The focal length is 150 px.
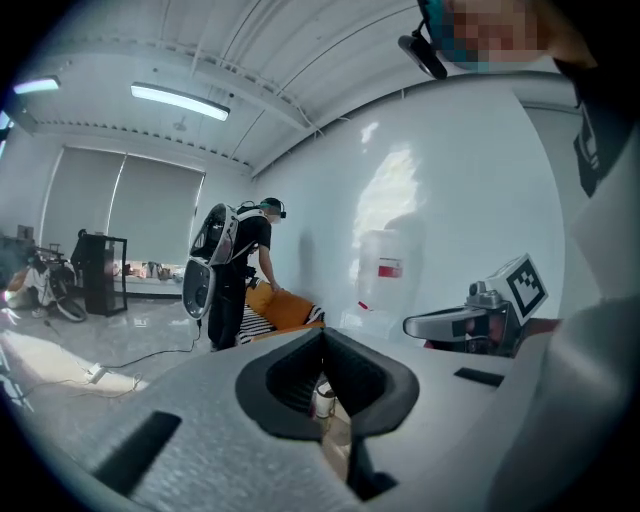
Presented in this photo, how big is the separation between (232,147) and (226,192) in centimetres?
93.3

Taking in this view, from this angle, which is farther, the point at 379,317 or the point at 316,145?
the point at 316,145

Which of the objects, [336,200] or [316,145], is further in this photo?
[316,145]

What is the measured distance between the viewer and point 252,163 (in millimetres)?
2807

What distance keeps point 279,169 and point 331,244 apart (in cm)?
185.8

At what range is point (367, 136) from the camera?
3.936ft

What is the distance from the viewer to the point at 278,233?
2.110m

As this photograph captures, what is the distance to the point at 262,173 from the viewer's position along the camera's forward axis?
2.926 m

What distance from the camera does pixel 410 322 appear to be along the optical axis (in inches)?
7.50

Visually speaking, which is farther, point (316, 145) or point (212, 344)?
point (316, 145)

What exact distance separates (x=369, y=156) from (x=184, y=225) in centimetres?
325.9

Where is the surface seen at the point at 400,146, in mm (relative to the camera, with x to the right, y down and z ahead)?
(651, -864, 976)

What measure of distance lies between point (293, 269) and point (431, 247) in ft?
4.628

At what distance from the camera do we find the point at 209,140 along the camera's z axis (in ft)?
6.334

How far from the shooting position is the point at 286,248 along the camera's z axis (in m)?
1.925

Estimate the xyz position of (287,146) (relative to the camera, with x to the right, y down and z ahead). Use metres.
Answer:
(-0.487, -1.634, 1.987)

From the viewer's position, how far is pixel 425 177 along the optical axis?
850 millimetres
